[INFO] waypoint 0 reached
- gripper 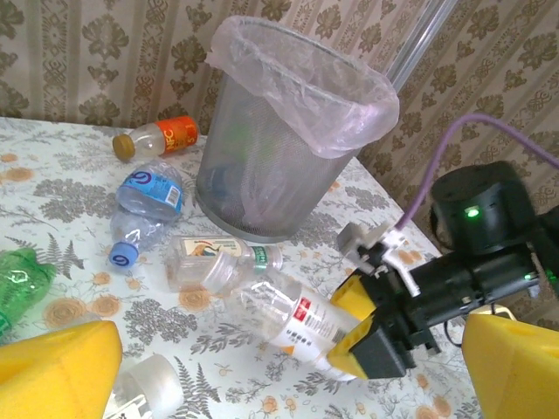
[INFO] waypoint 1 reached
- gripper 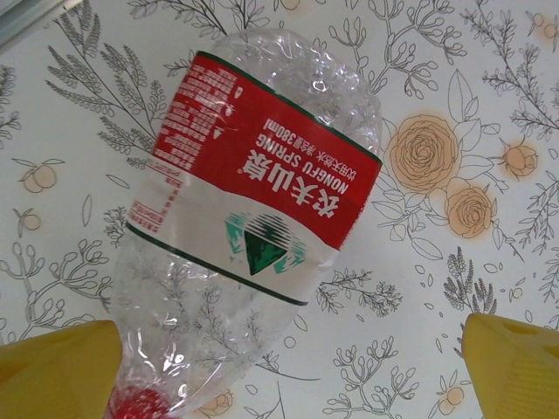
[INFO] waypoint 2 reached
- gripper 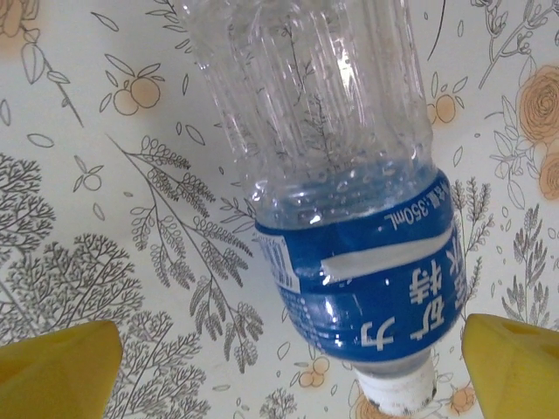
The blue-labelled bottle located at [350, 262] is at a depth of 9.0 centimetres.
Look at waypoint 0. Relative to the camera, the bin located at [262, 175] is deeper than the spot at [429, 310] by 17.9 centimetres.
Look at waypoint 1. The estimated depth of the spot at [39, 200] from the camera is 14.6 centimetres.
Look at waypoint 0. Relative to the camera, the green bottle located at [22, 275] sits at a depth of 33.4 centimetres.
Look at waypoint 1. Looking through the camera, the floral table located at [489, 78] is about 17.3 centimetres away.
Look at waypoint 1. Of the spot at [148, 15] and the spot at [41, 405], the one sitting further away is the spot at [148, 15].
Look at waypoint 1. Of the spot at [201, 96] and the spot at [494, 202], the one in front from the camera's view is the spot at [201, 96].
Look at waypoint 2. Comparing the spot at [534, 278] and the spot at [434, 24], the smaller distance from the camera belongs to the spot at [434, 24].
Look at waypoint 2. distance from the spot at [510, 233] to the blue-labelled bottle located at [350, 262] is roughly 14.7 centimetres
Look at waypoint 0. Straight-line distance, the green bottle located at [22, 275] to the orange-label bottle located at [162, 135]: 33.9 centimetres.
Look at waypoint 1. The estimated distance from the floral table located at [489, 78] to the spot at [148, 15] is 16.8 centimetres.
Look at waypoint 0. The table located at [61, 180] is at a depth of 50.5 centimetres.
